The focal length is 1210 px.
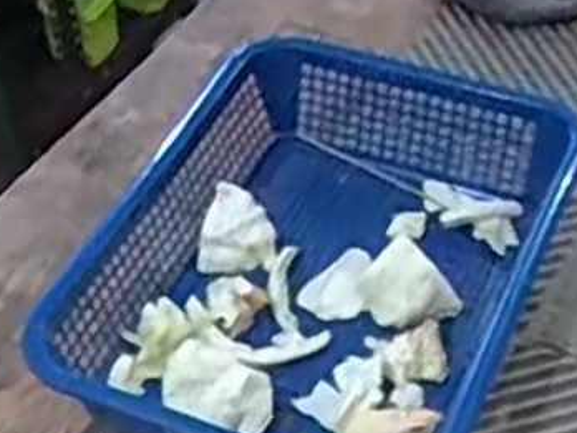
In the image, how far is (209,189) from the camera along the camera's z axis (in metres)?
0.824

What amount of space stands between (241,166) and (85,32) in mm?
876

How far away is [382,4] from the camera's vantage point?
3.369ft

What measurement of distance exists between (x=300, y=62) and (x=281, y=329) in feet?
0.663

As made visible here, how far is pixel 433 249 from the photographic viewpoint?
0.840 metres

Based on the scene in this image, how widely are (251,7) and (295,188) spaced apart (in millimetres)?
240

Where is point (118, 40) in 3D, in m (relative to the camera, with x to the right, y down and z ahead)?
(-0.243, -0.251, 1.730)

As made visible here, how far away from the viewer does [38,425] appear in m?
0.754

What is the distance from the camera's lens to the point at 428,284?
0.751 meters

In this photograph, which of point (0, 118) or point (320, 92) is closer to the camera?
point (320, 92)

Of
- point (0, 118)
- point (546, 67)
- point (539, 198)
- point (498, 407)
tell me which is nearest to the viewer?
point (498, 407)

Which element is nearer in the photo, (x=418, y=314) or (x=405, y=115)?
(x=418, y=314)

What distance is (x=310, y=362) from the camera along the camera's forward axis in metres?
0.767

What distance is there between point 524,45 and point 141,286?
402 mm

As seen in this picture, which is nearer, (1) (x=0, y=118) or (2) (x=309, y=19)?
(2) (x=309, y=19)

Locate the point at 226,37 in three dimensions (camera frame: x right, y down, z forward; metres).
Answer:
(-0.052, -0.150, 1.017)

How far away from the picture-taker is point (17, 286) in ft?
2.721

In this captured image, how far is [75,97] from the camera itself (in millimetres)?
1695

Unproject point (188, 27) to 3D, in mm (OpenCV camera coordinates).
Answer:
(-85, -160, 1025)

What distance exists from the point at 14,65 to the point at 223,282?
0.937 meters

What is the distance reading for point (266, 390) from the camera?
71.7cm

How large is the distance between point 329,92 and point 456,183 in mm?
112

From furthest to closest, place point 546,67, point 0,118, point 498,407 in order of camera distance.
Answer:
point 0,118
point 546,67
point 498,407
